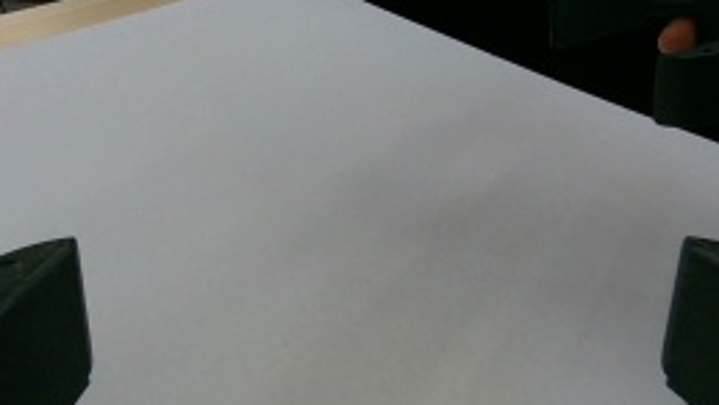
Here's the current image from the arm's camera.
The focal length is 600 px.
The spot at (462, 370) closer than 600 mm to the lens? Yes
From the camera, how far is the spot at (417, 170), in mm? 398 mm
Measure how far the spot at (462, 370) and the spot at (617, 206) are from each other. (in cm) 20 cm
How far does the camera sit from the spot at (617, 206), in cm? 41 cm
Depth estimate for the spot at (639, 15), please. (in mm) 263 mm
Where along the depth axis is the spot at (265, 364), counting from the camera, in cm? 26 cm
